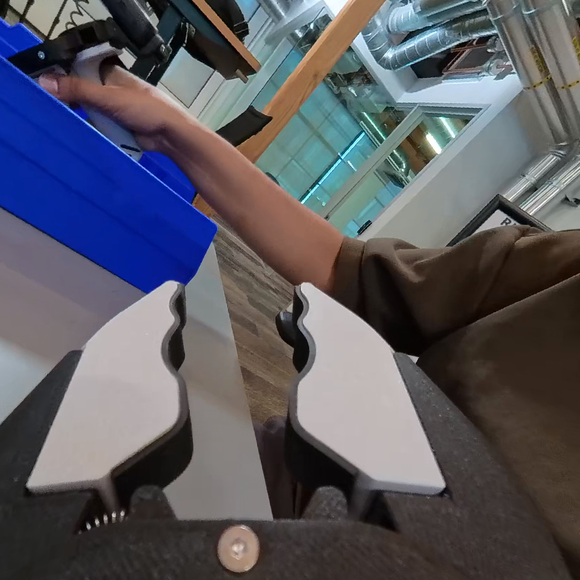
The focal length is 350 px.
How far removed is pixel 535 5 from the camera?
223.2cm

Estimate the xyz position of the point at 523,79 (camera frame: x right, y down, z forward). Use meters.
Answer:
(1.532, -1.395, 2.703)

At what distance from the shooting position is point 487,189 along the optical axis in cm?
325.0

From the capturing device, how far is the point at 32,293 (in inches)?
8.55

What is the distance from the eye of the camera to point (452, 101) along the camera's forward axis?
3.541 meters

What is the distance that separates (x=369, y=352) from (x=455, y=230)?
3.555 metres

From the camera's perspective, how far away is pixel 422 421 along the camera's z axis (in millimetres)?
77

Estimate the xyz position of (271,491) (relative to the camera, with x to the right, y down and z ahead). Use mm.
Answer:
(-18, 176, 289)

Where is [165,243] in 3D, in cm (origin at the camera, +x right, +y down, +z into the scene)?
(-11.7, -4.1, 30.9)

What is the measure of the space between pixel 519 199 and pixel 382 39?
2.103 m

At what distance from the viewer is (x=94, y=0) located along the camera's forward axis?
15.859 feet

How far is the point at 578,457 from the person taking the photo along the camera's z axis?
0.279 m

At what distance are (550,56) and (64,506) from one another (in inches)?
124.88

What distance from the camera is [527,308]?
0.355m

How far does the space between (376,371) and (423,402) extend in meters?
0.012

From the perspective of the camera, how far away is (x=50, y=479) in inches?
2.16

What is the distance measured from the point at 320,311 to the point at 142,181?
23.0 centimetres

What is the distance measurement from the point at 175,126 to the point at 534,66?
10.046 ft
